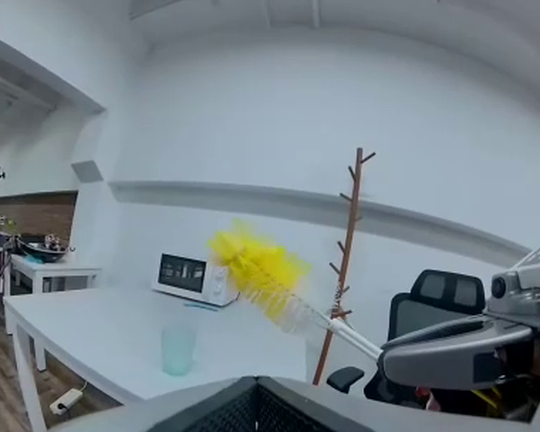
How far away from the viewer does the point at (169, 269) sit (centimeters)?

About 101.4 centimeters

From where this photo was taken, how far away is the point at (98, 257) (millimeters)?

About 1537 millimeters

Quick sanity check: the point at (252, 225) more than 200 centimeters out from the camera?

No

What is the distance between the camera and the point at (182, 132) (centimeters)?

About 160.0 centimeters

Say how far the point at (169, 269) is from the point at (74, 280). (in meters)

About 1.382 meters

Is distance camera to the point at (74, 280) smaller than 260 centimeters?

Yes

